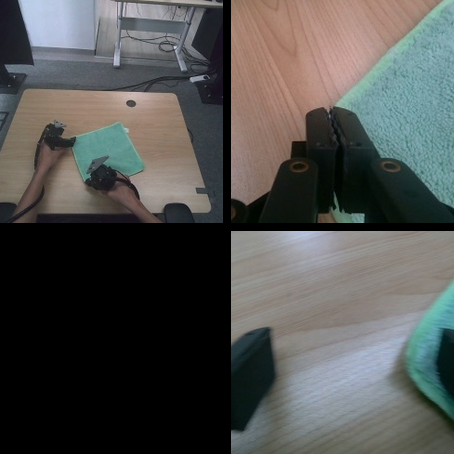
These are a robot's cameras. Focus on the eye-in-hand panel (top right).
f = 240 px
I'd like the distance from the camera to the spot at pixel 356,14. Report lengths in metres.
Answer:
0.161 m.
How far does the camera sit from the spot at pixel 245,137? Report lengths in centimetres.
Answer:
12.8 cm.
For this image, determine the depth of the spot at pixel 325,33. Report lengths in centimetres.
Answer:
15.5 cm.
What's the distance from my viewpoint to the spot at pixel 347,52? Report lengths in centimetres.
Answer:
15.0 cm.
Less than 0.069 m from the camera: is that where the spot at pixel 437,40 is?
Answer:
No.
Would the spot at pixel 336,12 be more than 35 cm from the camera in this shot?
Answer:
No.
